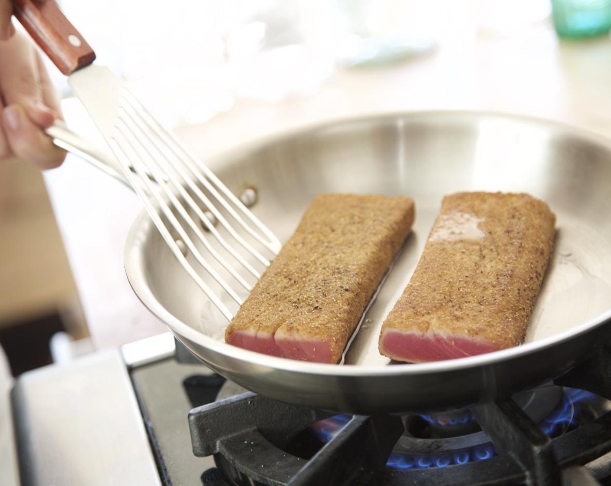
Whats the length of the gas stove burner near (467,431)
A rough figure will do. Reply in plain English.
The object referred to as the gas stove burner near (467,431) is roughly 13 centimetres long.
